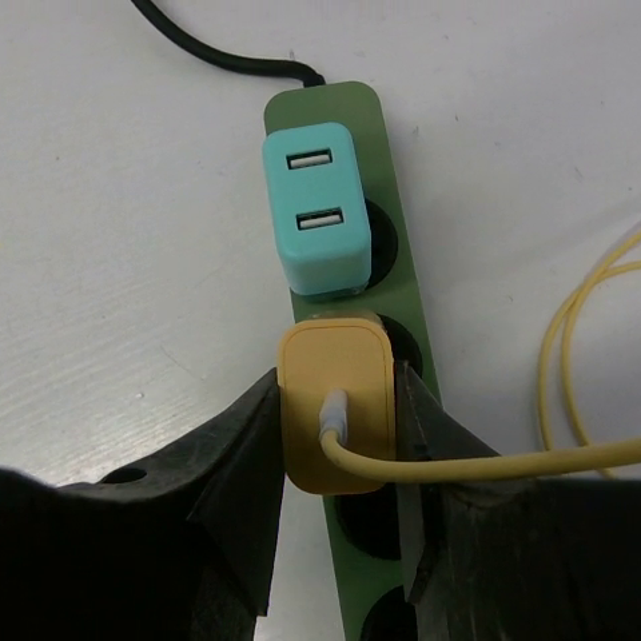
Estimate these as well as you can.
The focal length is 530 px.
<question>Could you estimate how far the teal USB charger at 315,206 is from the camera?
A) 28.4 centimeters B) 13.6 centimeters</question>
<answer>B</answer>
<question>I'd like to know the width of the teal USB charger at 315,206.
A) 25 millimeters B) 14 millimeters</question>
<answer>A</answer>
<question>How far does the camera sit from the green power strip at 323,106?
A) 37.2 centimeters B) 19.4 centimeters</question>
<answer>B</answer>
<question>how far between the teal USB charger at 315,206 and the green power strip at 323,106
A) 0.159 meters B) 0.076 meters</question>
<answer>B</answer>
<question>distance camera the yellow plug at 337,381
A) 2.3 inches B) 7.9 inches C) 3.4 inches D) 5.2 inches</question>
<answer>D</answer>
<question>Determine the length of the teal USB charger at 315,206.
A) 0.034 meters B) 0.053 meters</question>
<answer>B</answer>
